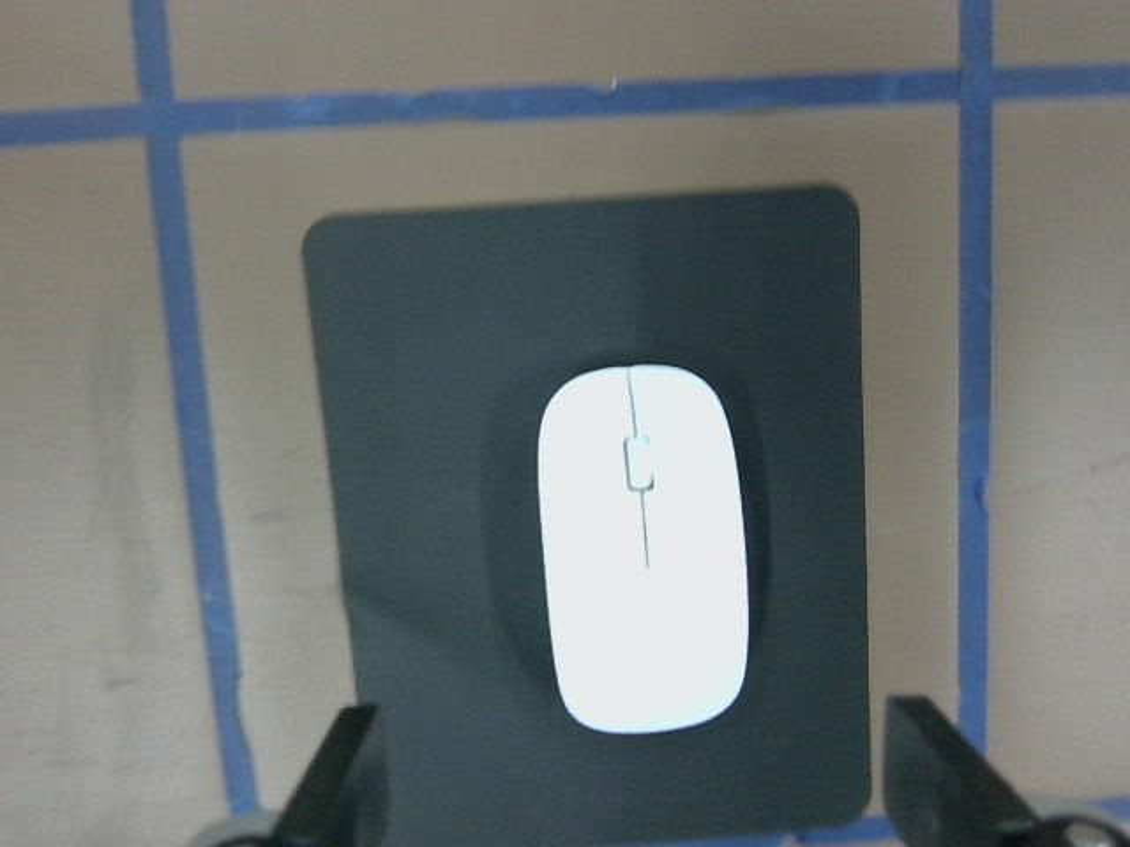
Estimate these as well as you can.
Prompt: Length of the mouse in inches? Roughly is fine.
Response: 4 inches.

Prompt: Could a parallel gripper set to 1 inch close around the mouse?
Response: No.

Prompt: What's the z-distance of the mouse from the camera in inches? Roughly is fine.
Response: 9 inches.

